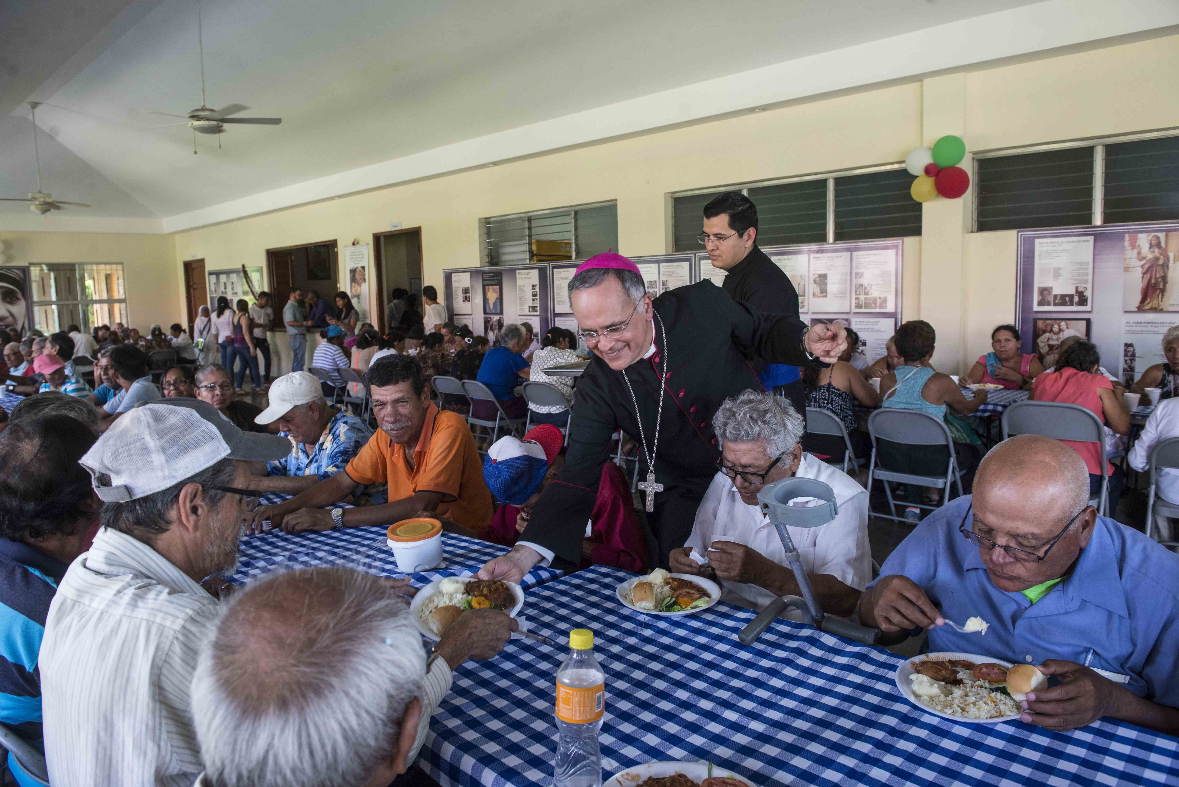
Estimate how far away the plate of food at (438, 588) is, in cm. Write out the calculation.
Edge pixels: (410, 610), (525, 597)
Real size ≈ 23.4 cm
Size in pixels = √((525 - 410)² + (610 - 597)²) = 116 px
Focal length ≈ 790 px
Depth = focal length × real size / size in pixels = 790 × 23.4 / 116 = 159.4 cm
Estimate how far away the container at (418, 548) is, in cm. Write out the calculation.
Edge pixels: (387, 544), (441, 544)
Real size ≈ 14.1 cm
Size in pixels = 441 - 387 = 54 px
Depth = focal length × real size / size in pixels = 790 × 14.1 / 54 = 206.3 cm
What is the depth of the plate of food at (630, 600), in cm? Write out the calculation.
Edge pixels: (618, 585), (719, 600)
Real size ≈ 22.6 cm
Size in pixels = √((719 - 618)² + (600 - 585)²) = 102 px
Depth = focal length × real size / size in pixels = 790 × 22.6 / 102 = 175.0 cm
